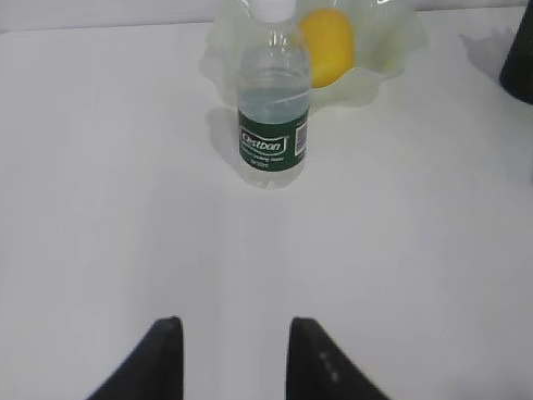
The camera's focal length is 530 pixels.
(1) Camera-to-bottle located at <273, 76> range?
A. 191 millimeters
B. 395 millimeters
Solution: B.
(2) Robot, how far up or down in your own frame do you need to shift to line up with the bottle located at <273, 76>?
A. up 26 millimeters
B. down 26 millimeters
Solution: A.
(3) How far left or right should I steer the arm to line up with the bottle located at <273, 76>?
A. left 34 millimeters
B. right 34 millimeters
Solution: B.
